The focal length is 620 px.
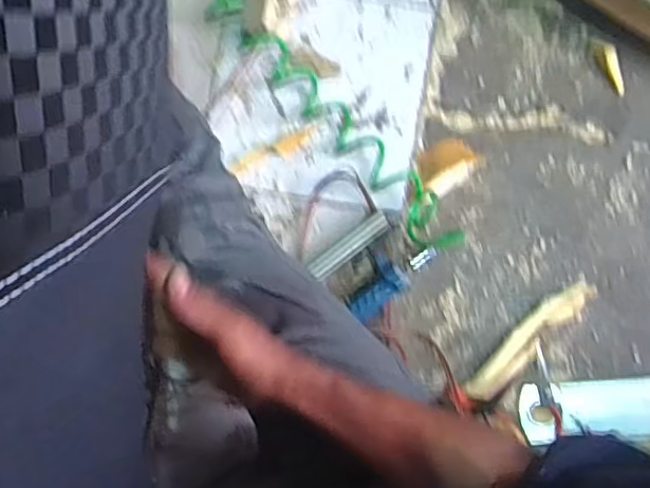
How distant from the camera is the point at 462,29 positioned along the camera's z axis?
879 mm

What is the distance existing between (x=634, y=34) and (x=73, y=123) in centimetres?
80.1

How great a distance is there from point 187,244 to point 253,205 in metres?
0.268

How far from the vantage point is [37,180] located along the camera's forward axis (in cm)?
20.9

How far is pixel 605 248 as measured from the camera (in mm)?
823

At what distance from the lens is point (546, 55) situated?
0.861m

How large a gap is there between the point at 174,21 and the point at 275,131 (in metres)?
0.212

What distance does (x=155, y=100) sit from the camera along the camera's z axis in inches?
12.04

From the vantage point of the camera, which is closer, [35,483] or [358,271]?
[35,483]

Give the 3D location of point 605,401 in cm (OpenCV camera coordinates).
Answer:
(36.5, 20.6, 78.7)

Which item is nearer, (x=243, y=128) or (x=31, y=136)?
(x=31, y=136)

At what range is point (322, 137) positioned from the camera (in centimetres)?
86.6

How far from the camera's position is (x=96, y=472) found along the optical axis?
0.350m

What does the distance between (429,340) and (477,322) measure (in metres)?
0.069

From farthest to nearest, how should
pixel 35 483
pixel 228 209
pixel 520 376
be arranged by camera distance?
pixel 520 376 > pixel 228 209 > pixel 35 483

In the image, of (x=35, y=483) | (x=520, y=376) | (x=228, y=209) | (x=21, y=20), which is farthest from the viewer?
(x=520, y=376)

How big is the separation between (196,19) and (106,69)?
69.8cm

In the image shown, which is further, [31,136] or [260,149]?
[260,149]

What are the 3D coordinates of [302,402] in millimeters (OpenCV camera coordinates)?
(-16, 121, 471)

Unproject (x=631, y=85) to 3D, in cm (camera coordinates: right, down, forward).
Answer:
(41.6, -21.5, 83.1)

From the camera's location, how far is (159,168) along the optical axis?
320 mm

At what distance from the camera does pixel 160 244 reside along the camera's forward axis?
59.8cm

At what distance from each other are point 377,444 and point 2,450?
0.287 metres
